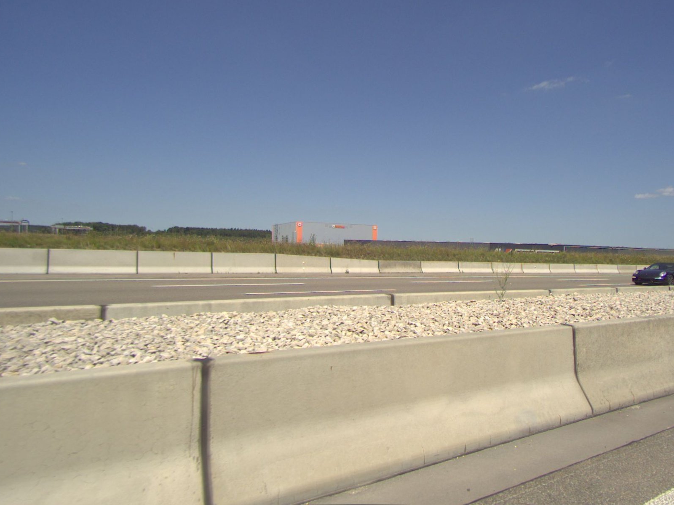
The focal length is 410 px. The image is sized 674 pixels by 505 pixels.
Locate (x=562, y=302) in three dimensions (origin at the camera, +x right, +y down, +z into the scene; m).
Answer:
(3.40, 0.73, 6.05)

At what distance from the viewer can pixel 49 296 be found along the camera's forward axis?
11.2 m

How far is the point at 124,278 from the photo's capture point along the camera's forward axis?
17.5 metres

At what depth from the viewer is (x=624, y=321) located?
4.51 metres

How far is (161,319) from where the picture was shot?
4273 millimetres

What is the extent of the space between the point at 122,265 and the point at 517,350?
2082 cm

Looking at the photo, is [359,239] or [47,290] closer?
[47,290]

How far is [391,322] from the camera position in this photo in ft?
13.6

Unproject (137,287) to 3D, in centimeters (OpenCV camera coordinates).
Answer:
(-662, 111, 1419)

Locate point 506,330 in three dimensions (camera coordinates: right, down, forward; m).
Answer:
(1.56, 0.69, 3.70)

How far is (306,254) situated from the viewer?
2515cm

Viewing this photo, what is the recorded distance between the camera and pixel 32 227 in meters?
22.6

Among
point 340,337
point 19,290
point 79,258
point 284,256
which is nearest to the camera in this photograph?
point 340,337

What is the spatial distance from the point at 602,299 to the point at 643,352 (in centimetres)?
211

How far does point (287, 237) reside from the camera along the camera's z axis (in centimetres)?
2988

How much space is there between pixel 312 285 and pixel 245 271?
297 inches

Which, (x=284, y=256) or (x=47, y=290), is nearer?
(x=47, y=290)

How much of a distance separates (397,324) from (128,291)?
1134 centimetres

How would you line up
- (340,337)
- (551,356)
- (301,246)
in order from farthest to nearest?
(301,246)
(551,356)
(340,337)

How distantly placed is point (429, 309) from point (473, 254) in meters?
31.8

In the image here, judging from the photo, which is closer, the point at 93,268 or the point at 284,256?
the point at 93,268

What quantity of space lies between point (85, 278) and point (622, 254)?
5219cm

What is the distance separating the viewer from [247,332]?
371cm
